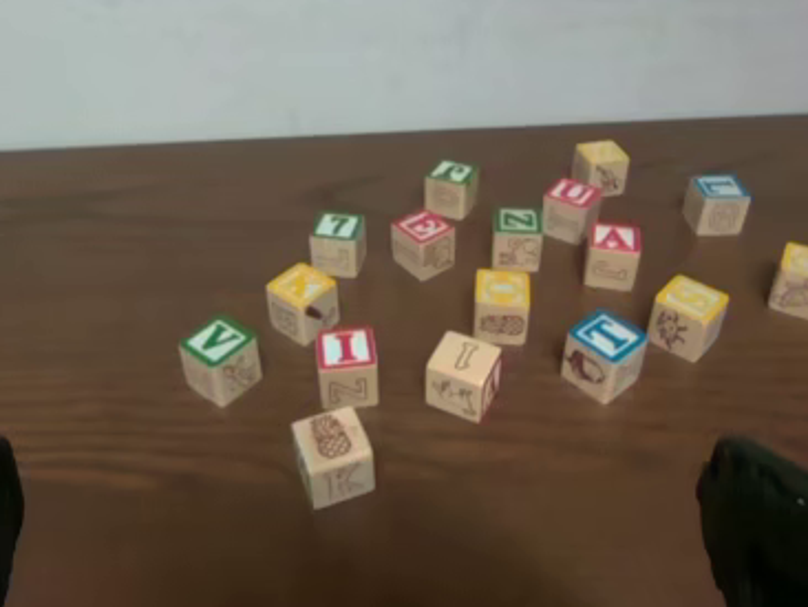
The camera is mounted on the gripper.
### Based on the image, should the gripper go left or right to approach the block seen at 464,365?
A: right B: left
A

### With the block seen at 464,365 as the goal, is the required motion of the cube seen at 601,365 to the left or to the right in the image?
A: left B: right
A

